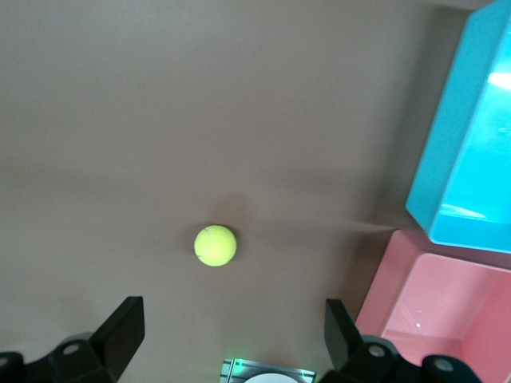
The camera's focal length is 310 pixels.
Q1. Give the coordinates of the tennis ball relative to where the fingertips meet when the gripper is closed, in cm, camera axes x forward, y right, z down.
A1. [26.5, -4.7, 0.4]

